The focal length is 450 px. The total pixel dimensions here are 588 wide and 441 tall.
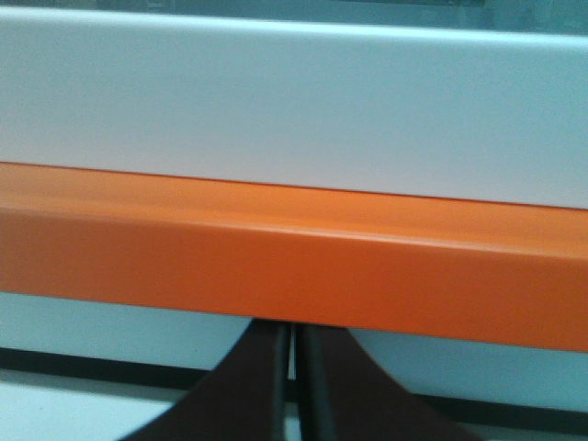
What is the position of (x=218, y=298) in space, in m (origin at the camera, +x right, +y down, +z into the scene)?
(-0.017, 0.021, 0.097)

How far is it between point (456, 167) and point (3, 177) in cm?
10.8

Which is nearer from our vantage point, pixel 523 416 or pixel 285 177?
pixel 285 177

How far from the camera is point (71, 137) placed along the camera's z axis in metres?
0.114

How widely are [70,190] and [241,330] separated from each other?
7.9 centimetres

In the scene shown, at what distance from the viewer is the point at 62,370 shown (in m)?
0.170

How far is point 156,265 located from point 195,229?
1.2 cm

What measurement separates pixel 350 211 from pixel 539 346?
0.047 m

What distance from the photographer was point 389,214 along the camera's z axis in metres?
0.101

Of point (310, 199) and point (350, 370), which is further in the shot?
point (310, 199)

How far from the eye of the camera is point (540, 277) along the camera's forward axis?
0.287ft

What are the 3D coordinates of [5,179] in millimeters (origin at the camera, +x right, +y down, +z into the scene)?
(-70, -5, 112)

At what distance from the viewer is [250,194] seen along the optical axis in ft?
0.358

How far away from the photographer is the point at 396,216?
0.100 meters

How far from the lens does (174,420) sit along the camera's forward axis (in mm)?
64

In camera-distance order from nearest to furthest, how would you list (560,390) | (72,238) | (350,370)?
(350,370) < (72,238) < (560,390)

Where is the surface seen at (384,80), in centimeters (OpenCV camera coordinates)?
(1.9, -2.6, 9.8)

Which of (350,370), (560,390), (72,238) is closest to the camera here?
(350,370)

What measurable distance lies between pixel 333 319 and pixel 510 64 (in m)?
0.062

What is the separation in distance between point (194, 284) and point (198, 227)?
1.2cm

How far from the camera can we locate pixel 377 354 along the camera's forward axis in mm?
154

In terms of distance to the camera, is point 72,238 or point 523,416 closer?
point 72,238

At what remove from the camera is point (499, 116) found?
0.098 metres
